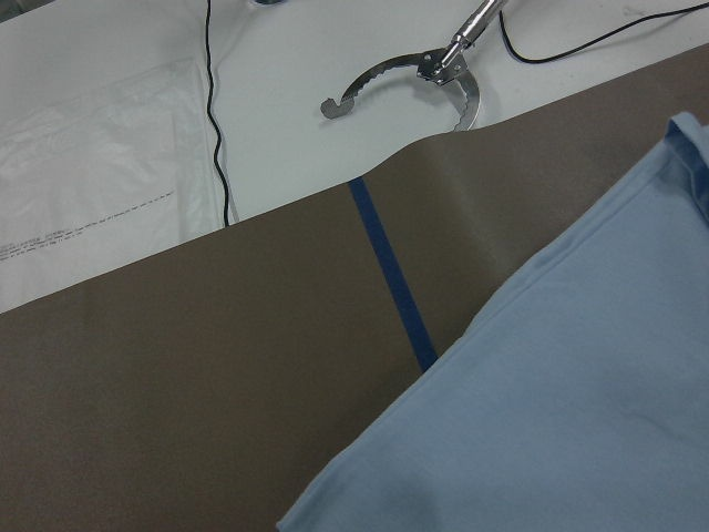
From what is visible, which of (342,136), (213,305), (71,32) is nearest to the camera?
(213,305)

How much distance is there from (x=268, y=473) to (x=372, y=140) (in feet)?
1.129

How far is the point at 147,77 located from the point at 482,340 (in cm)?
57.3

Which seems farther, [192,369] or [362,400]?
[192,369]

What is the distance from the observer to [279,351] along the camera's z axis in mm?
287

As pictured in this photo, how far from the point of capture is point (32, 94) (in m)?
0.674

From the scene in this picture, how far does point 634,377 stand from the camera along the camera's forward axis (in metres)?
0.239

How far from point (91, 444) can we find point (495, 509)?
21.5cm

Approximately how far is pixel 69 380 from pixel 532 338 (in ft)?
0.874

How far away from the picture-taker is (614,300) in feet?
0.852

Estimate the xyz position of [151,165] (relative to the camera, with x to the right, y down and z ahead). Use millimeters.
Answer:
(-220, -111, 556)

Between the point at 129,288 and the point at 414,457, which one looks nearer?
the point at 414,457

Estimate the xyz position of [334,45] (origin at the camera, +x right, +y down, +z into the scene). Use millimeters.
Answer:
(-24, -256, 592)

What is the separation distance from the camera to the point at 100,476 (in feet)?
0.895

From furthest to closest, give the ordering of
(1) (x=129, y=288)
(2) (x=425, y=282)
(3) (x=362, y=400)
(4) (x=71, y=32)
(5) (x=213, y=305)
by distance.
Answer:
(4) (x=71, y=32)
(1) (x=129, y=288)
(5) (x=213, y=305)
(2) (x=425, y=282)
(3) (x=362, y=400)

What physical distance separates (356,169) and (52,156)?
370mm

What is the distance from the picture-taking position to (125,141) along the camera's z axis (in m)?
0.585

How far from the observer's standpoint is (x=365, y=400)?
0.262 metres

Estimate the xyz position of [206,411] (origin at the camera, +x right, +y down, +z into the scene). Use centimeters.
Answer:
(-8.0, 7.7, 27.9)

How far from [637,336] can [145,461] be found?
0.844 ft

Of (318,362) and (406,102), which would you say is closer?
(318,362)

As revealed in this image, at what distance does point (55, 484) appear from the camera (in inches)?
10.86

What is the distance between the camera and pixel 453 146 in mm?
331
